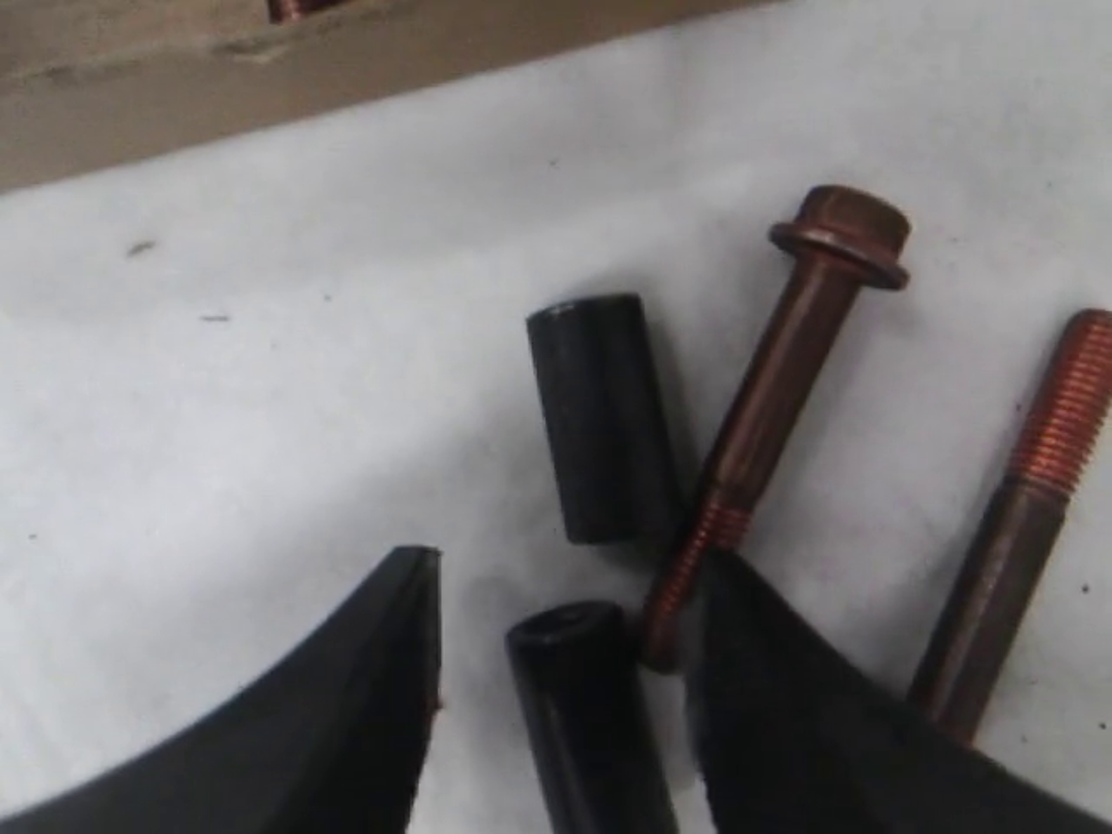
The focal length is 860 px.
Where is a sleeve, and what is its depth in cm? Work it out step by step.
Pixel: (584, 713)
Endpoints: (530, 741), (646, 712)
Span in the image = √((646 − 530)² + (741 − 712)²) = 120 px
Physical span ≈ 1.7 cm
Distance = focal length × physical span ÷ span in the image = 860 × 1.7 ÷ 120 = 12.2 cm
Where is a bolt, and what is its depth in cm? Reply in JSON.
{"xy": [775, 398], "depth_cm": 12.4}
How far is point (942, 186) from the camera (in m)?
0.133
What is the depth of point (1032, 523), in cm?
12.4
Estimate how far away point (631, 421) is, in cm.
12.2
